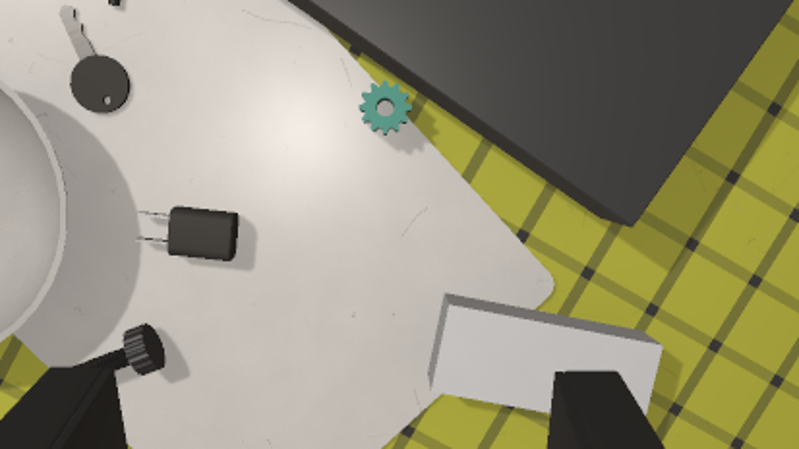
The fingertips would draw even with the plug after a forward move of 241 millimeters.
The fingertips would draw even with the key after a forward move of 274 millimeters.
The fingertips would draw even with the gear after a forward move of 257 millimeters.
The fingertips would draw even with the block seen at (531, 353) after a forward move of 214 millimeters.
The fingertips would draw even with the bolt after a forward move of 217 millimeters.
The fingertips would draw even with the spot at (120, 4) after a forward move of 287 millimeters.
Measured sideways from the fingers, the position of the plug is 90 millimeters left.
For the TCP to aim directly at the key, the required in-plane correction is 140 millimeters left and 5 millimeters up.
